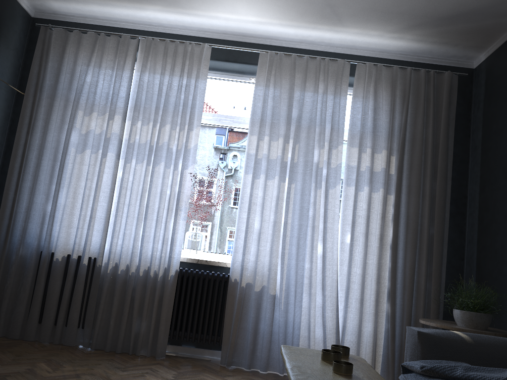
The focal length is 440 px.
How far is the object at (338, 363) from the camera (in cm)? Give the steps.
Edges: (321, 354), (349, 354)
True span: about 9.9 cm
Span in pixels = 349 - 321 = 28 px
Depth = focal length * true span / span in pixels = 440 * 9.9 / 28 = 155.6 cm
